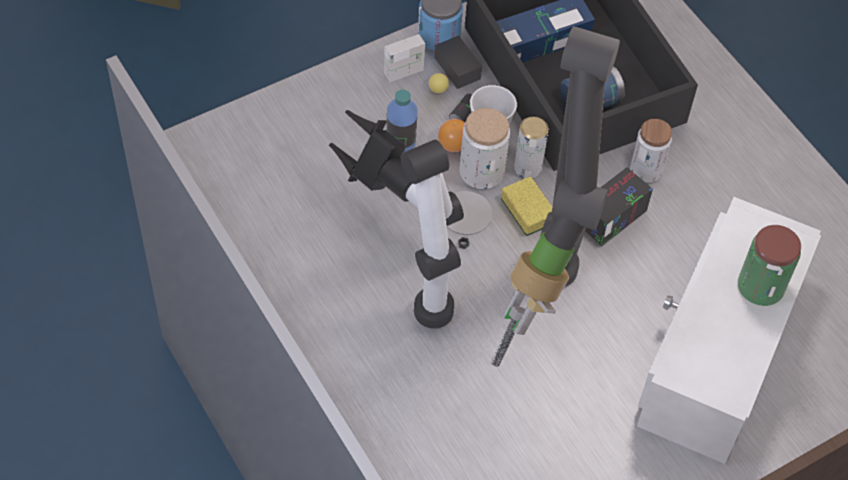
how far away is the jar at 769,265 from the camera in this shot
2.59 m
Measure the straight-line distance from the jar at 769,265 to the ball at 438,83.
0.82 m
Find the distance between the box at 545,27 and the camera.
3.14 m
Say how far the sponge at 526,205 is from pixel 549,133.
0.15 m
